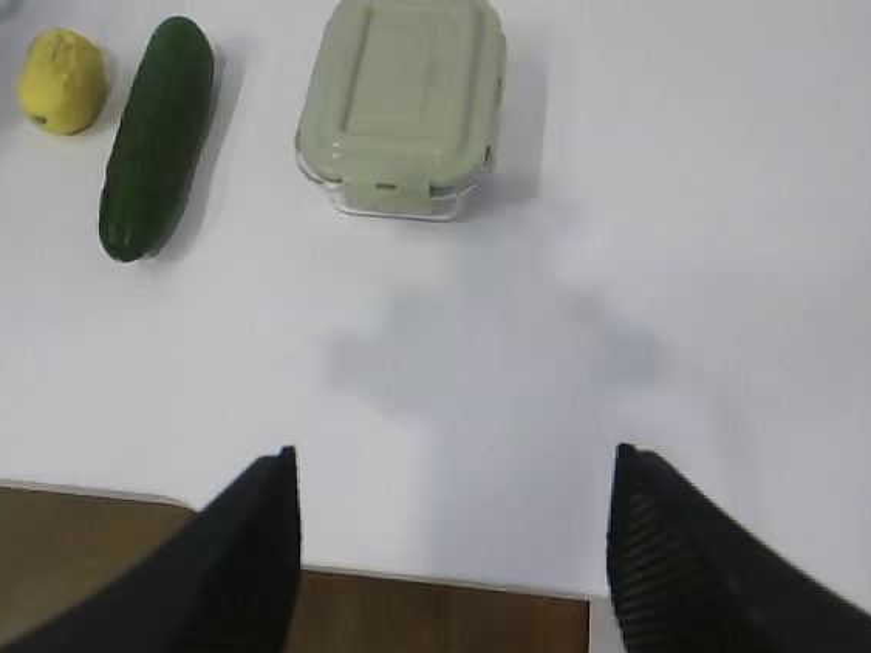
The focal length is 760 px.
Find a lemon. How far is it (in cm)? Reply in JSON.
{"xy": [62, 78], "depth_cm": 45.2}
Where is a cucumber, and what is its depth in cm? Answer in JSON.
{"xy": [152, 163], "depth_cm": 42.3}
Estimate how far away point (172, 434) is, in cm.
38.6
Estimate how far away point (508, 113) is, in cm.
47.9
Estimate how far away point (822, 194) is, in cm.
44.1
